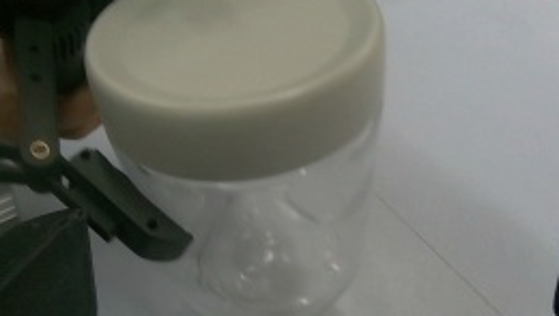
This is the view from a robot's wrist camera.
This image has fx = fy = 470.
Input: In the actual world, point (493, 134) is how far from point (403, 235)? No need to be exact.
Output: 11 centimeters
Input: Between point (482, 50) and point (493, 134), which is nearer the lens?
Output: point (493, 134)
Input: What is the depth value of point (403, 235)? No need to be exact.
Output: 27 centimeters
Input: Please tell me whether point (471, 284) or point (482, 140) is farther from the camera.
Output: point (482, 140)
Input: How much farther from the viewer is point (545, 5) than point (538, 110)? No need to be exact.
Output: 10 centimeters
